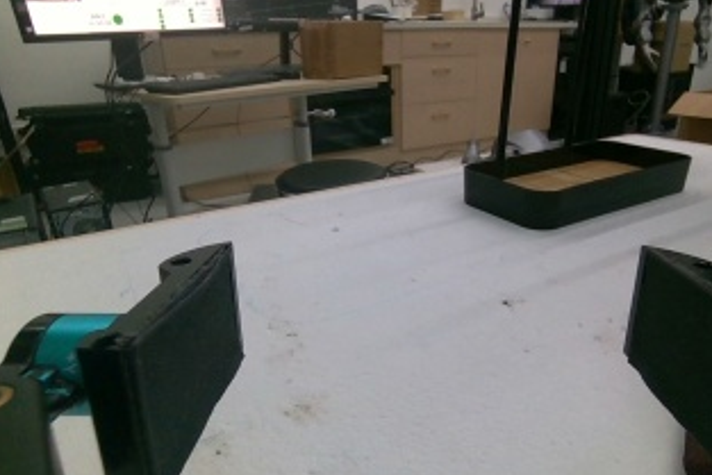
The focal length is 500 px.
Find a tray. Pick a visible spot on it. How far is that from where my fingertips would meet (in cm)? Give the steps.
Where the fingertips would meet: at (426, 280), depth: about 11.4 cm
Tray: at (599, 180), depth: about 37.4 cm
Ahead = object depth - fingertip depth = 37.4 - 11.4 = 26.0 cm
Right of the fingertips: about 15.3 cm
Down from the fingertips: about -5.8 cm
Distance = sqrt(ahead^2 + right^2 + down^2) = sqrt(26.0^2 + 15.3^2 + (-5.8)^2) = 30.7 cm
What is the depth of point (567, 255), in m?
0.323
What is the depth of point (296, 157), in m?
2.081
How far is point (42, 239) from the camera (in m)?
1.250
